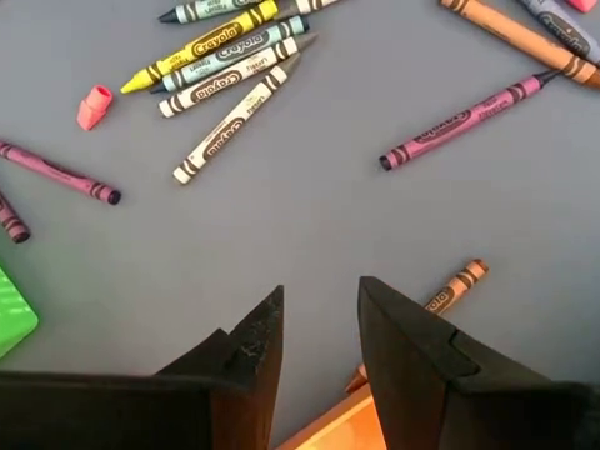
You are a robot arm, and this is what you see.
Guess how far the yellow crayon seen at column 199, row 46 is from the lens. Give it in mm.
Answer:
I'd say 207 mm.
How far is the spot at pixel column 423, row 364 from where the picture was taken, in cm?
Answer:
6.8 cm from the camera.
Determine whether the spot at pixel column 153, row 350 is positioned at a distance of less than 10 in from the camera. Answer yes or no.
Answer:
yes
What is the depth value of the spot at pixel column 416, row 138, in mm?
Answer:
Around 201 mm.
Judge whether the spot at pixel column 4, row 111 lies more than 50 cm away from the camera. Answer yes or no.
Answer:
no
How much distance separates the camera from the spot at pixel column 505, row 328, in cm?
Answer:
It's 20.2 cm away.
